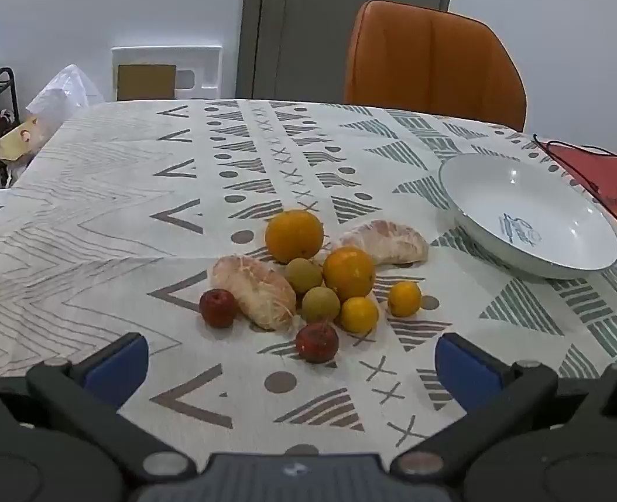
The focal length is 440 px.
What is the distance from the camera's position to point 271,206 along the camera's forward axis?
1.230ft

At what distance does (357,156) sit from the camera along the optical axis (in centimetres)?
47.7

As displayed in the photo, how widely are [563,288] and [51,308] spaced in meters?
0.422

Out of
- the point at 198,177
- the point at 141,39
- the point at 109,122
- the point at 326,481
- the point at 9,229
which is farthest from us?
the point at 141,39

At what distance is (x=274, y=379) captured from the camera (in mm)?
244

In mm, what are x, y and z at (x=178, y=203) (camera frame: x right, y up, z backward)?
(-111, 40, -361)

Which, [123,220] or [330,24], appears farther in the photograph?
[330,24]

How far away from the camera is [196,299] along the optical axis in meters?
0.289

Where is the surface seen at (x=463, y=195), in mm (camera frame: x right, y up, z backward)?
(160, 56, -427)

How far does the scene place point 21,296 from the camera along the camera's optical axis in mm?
255

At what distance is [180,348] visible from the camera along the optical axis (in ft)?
0.821

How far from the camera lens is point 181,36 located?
154.6cm

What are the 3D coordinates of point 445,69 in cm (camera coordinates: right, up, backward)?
(31.1, 40.4, -88.3)

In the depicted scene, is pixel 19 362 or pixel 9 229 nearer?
pixel 19 362

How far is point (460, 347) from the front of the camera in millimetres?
127

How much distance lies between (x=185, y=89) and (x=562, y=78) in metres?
1.419

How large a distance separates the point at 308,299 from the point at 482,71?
85.4cm

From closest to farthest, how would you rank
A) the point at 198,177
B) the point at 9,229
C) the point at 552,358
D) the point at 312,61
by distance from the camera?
the point at 552,358
the point at 9,229
the point at 198,177
the point at 312,61

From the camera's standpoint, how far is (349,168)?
0.453 meters

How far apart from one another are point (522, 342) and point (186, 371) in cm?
23.6

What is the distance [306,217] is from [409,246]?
0.092 metres

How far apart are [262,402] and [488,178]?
1.177ft

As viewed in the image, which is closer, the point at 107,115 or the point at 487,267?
the point at 487,267
